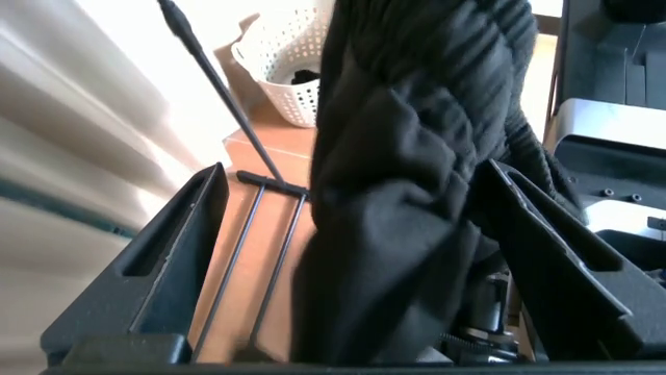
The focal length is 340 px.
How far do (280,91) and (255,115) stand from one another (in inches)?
10.64

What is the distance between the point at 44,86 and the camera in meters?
0.59

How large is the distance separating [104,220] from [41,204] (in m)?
0.15

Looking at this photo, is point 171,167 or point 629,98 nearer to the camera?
point 629,98

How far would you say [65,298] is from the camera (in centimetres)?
78.6

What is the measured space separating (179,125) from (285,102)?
1.266ft

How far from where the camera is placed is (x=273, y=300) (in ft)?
3.66

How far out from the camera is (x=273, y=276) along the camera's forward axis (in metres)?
1.14

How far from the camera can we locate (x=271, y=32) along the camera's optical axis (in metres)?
1.15

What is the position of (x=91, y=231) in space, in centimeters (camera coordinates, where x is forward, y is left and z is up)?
(78.9, 56.3, -10.2)

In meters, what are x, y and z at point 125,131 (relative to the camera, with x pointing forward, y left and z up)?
(0.790, 0.482, 0.132)

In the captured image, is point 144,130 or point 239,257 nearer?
point 144,130

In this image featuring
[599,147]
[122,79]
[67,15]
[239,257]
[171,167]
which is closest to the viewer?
[599,147]

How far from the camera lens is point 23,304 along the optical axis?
2.295 ft

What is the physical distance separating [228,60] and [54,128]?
55.5 cm

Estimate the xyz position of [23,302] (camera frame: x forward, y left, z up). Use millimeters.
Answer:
(698, 639, -238)

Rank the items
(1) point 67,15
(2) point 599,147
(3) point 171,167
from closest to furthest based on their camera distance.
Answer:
1. (2) point 599,147
2. (1) point 67,15
3. (3) point 171,167

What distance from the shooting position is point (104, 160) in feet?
2.49

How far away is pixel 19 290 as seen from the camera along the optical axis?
2.246ft

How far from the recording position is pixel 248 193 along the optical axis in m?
1.27

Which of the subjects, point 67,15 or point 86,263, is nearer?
point 67,15

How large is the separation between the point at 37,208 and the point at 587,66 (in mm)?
952

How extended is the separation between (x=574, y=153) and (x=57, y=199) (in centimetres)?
91.2
